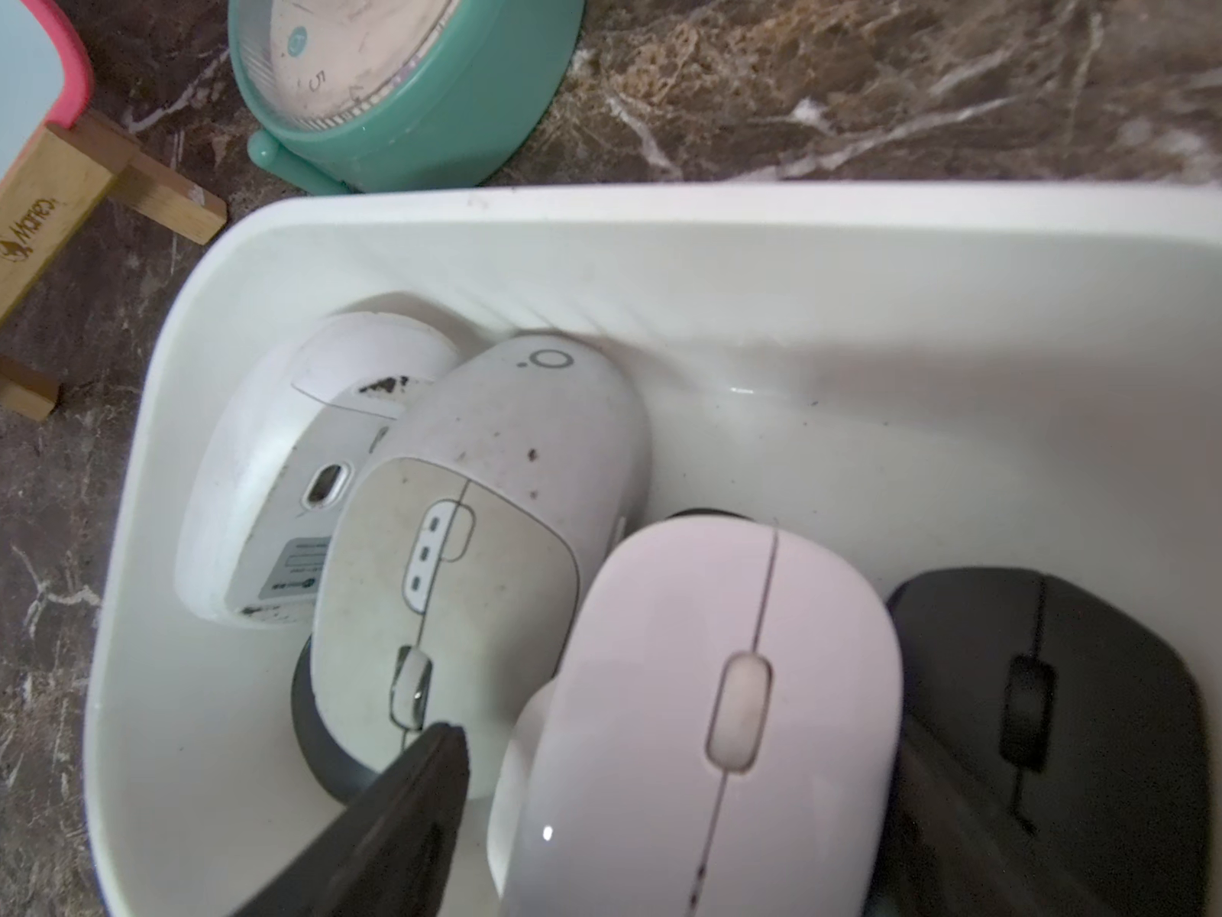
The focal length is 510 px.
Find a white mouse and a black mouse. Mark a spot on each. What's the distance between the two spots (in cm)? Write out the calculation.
White mouse: at (711, 769), depth ~ 7.9 cm
Black mouse: at (1058, 698), depth ~ 9.0 cm
Difference across the image ~ 6.3 cm
Depth difference = 9.0 - 7.9 = 1.1 cm
Distance = sqrt(difference across the image**2 + depth difference**2) = sqrt(6.3**2 + 1.1**2) = 6.4 cm
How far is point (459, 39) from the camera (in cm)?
14.5
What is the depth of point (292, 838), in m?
0.14
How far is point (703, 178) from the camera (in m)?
0.15
